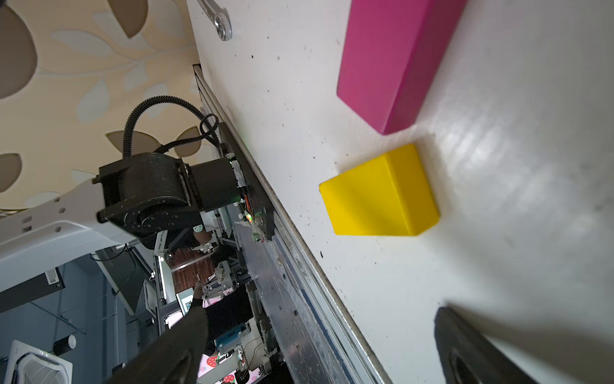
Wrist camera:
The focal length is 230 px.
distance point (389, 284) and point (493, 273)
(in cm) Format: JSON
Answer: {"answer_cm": 5.0}
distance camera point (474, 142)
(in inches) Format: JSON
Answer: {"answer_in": 2.3}
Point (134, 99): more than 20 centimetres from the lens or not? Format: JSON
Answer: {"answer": true}
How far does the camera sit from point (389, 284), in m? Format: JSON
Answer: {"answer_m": 0.110}
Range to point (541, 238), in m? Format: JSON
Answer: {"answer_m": 0.053}
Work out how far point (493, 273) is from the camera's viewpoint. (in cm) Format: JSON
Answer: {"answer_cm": 6.6}
